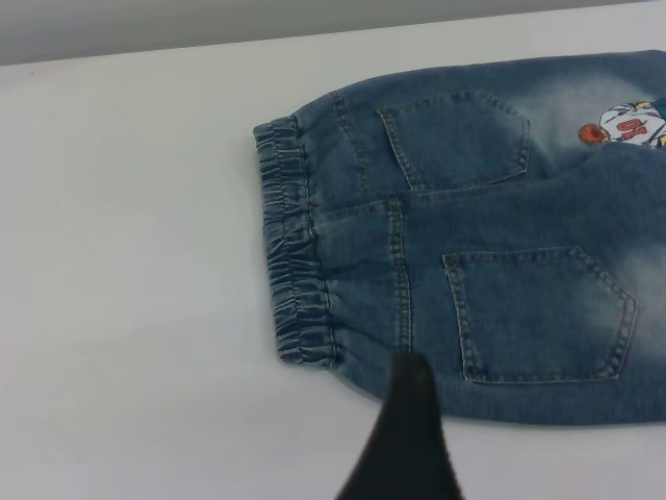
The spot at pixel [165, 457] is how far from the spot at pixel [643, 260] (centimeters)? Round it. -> Approximately 39 centimeters.
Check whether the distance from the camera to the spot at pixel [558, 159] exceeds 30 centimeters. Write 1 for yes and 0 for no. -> 1
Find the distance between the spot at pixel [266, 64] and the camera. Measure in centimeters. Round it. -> Close to 68 centimeters.
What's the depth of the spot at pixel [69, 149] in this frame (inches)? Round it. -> Maybe 24 inches.
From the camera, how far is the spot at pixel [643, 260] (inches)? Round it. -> That's 20 inches.
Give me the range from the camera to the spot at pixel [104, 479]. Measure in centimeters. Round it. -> I'd say 43 centimeters.
